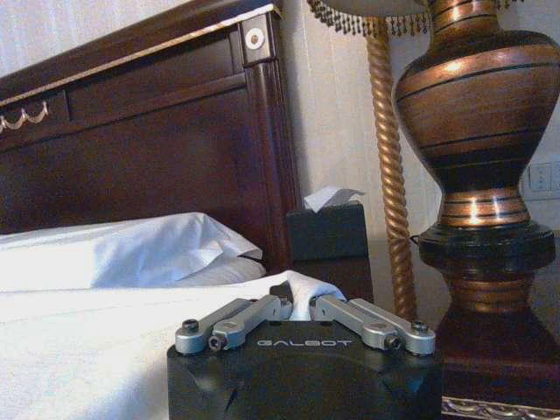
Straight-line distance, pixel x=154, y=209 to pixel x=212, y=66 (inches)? I'd say 15.5 inches.
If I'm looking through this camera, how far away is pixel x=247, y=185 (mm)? 819 millimeters from the camera.
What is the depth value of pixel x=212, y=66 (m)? 0.820 meters or so.
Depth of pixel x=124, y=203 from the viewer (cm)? It's 94.6 centimeters away.
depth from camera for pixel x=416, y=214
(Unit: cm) Roughly 80.9 centimeters from the viewpoint.
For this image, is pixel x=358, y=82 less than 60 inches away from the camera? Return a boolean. true
